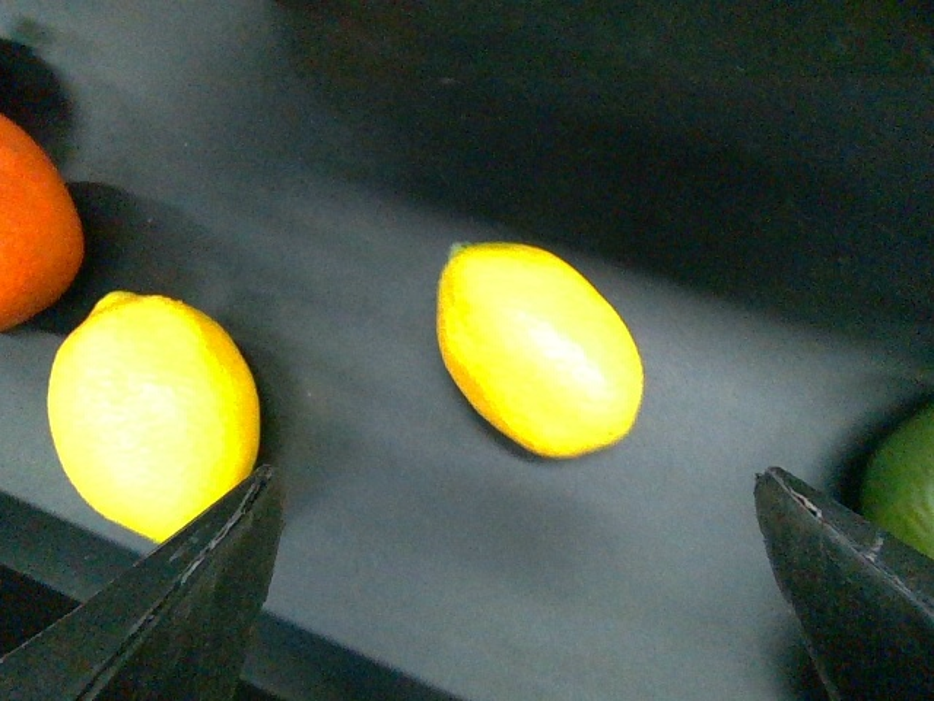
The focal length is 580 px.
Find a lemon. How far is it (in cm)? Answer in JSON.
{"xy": [539, 349], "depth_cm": 18.7}
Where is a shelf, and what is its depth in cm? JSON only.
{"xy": [440, 571], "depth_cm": 23.1}
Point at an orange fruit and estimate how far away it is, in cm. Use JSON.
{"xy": [29, 219], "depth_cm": 22.1}
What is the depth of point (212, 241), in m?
0.265
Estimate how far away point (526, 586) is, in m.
0.227
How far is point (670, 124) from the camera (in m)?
0.252
